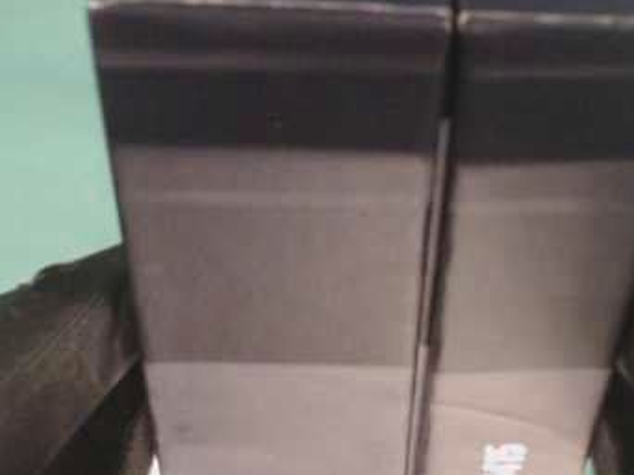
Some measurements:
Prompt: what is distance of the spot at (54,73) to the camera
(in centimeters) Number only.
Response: 38.1

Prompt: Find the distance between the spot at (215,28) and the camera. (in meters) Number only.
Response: 0.096

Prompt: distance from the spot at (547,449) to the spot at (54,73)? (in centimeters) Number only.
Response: 28.0

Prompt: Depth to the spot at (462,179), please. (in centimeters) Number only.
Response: 10.9

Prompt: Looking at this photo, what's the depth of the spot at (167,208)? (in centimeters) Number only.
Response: 11.1

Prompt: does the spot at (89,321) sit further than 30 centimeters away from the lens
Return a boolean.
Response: false

